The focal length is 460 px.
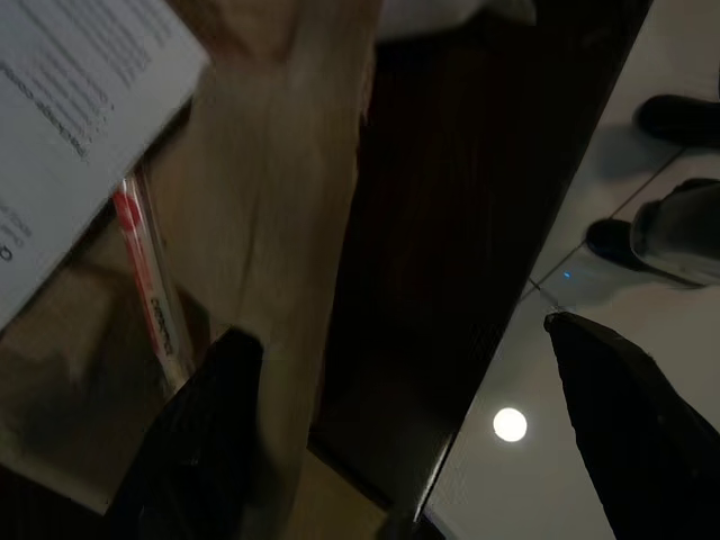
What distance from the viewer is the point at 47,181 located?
0.10 meters

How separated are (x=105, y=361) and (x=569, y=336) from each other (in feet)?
0.40

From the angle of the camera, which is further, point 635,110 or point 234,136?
point 635,110

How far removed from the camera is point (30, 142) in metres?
0.10

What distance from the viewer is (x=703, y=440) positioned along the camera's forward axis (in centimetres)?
6.5

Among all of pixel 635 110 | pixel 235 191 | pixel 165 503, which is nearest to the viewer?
pixel 165 503

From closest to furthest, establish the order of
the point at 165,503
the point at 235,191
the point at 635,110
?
1. the point at 165,503
2. the point at 235,191
3. the point at 635,110

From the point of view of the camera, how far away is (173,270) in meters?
0.12

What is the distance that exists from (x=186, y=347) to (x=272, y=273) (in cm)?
4.7

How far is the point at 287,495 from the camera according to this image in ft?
0.28

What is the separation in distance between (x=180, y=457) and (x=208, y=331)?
0.149ft

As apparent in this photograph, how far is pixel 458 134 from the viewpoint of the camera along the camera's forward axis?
131 millimetres

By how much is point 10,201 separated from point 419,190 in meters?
0.10

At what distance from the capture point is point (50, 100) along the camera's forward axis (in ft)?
0.33

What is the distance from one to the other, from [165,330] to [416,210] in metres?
0.08

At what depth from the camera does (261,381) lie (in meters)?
0.09

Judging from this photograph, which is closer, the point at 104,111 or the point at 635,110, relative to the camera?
the point at 104,111

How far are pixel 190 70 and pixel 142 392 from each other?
0.274ft

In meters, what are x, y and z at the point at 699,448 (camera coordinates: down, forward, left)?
(0.025, 0.064, -0.047)

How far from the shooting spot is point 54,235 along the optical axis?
110 mm

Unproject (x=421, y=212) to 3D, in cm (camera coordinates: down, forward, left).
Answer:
(-1.6, 13.1, -1.6)

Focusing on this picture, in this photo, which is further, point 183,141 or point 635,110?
point 635,110

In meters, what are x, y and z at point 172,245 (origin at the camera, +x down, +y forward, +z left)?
(-0.006, 0.115, 0.048)
